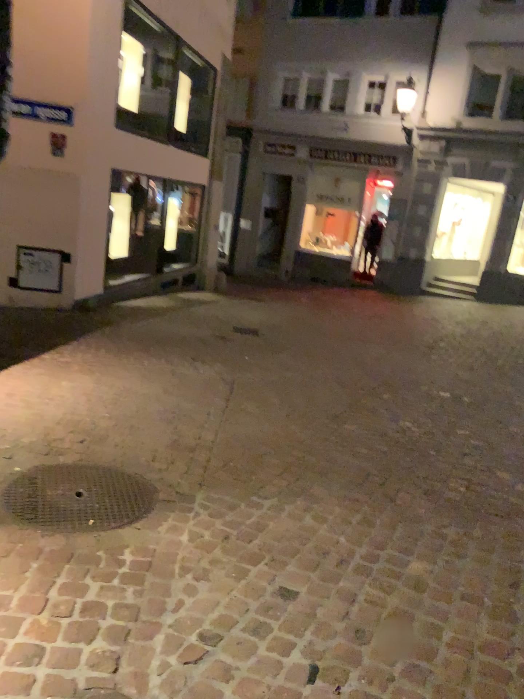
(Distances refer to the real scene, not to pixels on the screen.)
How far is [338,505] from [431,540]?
18.9 inches

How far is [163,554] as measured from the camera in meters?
2.29

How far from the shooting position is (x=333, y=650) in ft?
5.95

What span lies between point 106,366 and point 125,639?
3.35 metres

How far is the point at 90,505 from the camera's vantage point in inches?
104

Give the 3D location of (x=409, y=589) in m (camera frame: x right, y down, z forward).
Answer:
(0.55, 0.91, 2.12)

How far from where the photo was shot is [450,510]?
2.78 meters

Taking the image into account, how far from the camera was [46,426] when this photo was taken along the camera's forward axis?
3.46 m

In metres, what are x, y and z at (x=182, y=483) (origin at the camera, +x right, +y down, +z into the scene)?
(-0.40, 0.73, 2.98)

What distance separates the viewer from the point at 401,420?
13.6ft

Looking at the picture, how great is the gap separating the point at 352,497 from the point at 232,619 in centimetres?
112

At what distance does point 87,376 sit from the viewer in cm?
456

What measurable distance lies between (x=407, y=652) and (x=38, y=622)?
3.82ft

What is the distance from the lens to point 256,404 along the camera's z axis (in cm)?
440

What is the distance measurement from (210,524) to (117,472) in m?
0.70

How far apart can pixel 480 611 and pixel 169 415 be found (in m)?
2.43

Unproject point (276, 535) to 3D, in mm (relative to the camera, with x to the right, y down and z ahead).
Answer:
(63, 834, 2494)

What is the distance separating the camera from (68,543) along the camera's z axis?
2289 mm
